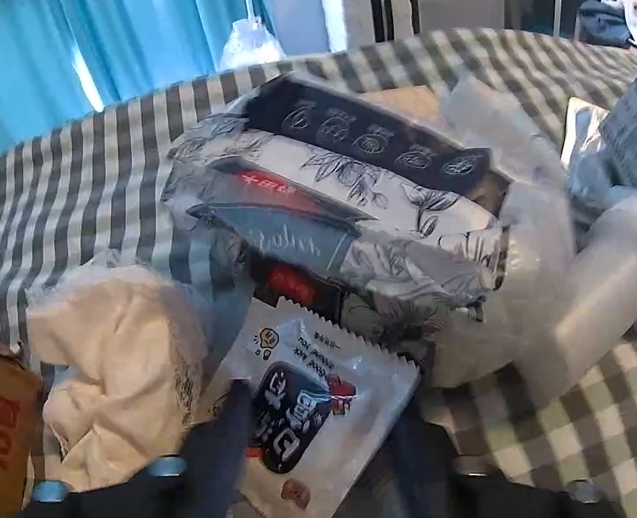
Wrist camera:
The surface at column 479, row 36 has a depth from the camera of 22.7cm.
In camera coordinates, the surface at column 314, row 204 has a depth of 10.1cm.
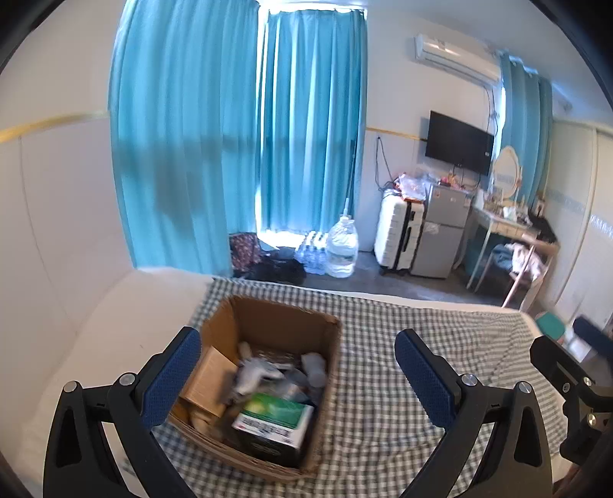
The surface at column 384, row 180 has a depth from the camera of 186.0cm.
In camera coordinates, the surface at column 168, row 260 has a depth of 96.0cm.
